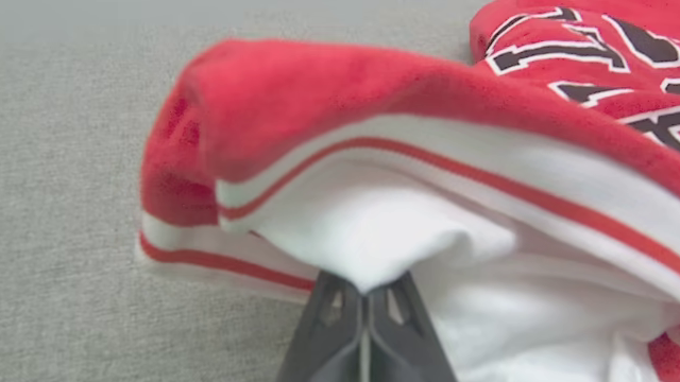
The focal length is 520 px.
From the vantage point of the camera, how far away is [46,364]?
146 mm

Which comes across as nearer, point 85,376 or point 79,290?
point 85,376

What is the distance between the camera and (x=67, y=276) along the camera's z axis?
0.168 meters

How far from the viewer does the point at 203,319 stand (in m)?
0.157

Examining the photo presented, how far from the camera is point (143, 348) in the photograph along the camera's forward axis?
150mm

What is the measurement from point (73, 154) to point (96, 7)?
0.491 metres

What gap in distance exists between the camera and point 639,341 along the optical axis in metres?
0.131

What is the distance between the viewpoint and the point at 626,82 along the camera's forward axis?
18.9 cm

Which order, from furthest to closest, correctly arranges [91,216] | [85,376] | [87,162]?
[87,162] > [91,216] > [85,376]

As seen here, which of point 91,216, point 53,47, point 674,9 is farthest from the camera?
point 674,9

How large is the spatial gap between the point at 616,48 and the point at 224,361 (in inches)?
7.78

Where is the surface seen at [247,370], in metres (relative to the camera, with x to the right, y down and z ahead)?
(-0.026, 0.051, 0.145)

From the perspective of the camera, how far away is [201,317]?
0.517ft

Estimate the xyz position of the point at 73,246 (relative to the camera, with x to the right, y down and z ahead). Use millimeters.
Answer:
(-88, 19, 178)

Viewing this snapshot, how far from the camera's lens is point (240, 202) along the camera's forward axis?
9.7cm

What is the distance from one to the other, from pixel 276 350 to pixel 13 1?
2.077 feet

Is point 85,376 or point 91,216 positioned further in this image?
point 91,216

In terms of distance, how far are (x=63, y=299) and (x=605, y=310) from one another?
0.156 meters

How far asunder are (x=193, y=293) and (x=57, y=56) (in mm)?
194

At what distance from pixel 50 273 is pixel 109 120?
0.088 m

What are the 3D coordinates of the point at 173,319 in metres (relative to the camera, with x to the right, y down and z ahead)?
(-0.049, 0.039, 0.157)

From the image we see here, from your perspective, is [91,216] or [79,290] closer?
[79,290]

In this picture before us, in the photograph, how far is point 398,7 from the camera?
1.187 ft
